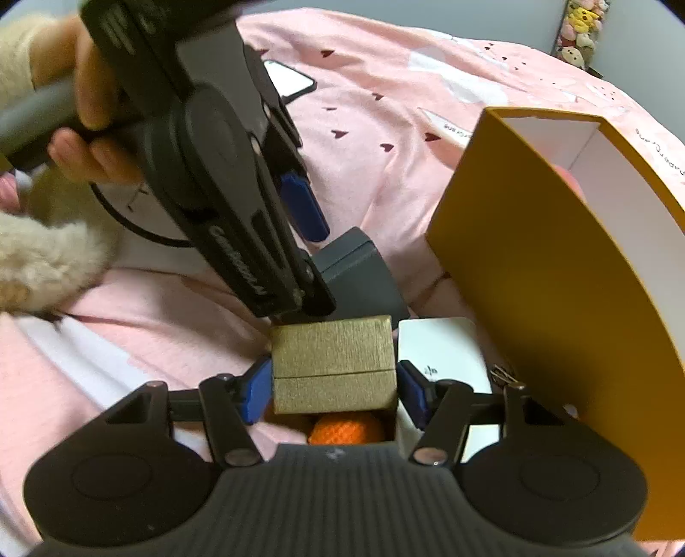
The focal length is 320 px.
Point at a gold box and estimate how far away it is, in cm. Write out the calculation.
Location: (334, 366)
Edge pixels: (273, 370), (394, 361)
Size in the image = √((394 − 273)² + (370 − 361)²) = 121 px
Real size ≈ 5.0 cm
Depth = focal length × real size ÷ size in the image = 320 × 5.0 ÷ 121 = 13.2 cm
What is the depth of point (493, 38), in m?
1.27
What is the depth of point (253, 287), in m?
0.11
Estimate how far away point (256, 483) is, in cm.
4.9
